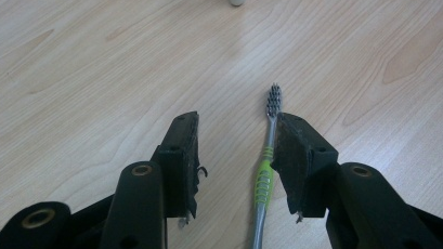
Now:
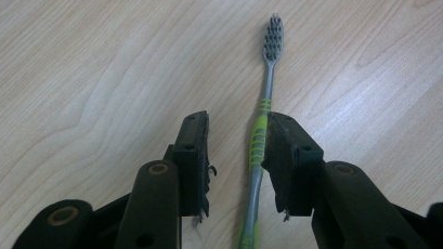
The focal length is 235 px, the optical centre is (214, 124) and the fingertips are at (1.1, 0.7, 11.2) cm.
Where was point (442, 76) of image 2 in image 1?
[414, 136]
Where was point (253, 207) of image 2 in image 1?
[258, 239]
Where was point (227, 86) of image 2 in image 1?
[237, 136]
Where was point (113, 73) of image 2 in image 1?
[146, 121]
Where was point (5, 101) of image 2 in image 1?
[57, 138]
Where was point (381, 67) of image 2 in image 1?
[363, 126]
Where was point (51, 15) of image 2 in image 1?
[106, 78]
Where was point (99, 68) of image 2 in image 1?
[135, 117]
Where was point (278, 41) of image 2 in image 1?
[278, 103]
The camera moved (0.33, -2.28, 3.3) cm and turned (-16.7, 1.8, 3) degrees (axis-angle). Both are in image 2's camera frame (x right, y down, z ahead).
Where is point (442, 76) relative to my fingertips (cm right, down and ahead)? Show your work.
Same point in image 1: (414, 136)
Lens distortion: small
With the camera's turn undone = (414, 136) rotated by (16.7, -1.8, -3) degrees = (407, 56)
Shift in x = 407 - 442 = -35 px
Pixels from centre = 407 - 214 = 193 px
Depth = (focal length · move right - pixels from centre · move ahead) / shift = (235 · 0.33 - 193 · 3.3) / (-35) = (77.55 - 636.9) / (-35) = -559.35 / (-35) = 16.0 cm
Right of the camera = (x - centre x) · depth / focal length = (442 - 214) · 16.0 / 235 = 15.5 cm
Down from the camera = (y - centre y) · depth / focal length = (76 - 124) · 16.0 / 235 = -3.3 cm
From the fingertips = (right, down, depth) - fingertips = (15.5, -3.3, 16.0) - (1.1, 0.7, 11.2) = (14.4, -4.0, 4.8) cm
Would closing now pinch that exact spot? no
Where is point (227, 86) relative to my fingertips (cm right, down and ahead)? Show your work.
Same point in image 1: (237, 136)
Lens distortion: small
With the camera's turn undone = (237, 136) rotated by (16.7, -1.8, -3) degrees = (229, 65)
Shift in y = 65 - 86 = -21 px
Pixels from centre = 65 - 124 = -59 px
Depth = (focal length · move down - pixels from centre · move ahead) / shift = (235 · (-2.28) - (-59) · 3.3) / (-21) = (-535.8 - (-194.7)) / (-21) = -341.1 / (-21) = 16.2 cm
Right of the camera = (x - centre x) · depth / focal length = (227 - 214) · 16.2 / 235 = 0.9 cm
Down from the camera = (y - centre y) · depth / focal length = (86 - 124) · 16.2 / 235 = -2.6 cm
From the fingertips = (right, down, depth) - fingertips = (0.9, -2.6, 16.2) - (1.1, 0.7, 11.2) = (-0.2, -3.3, 5.0) cm
Would closing now pinch that exact spot? no
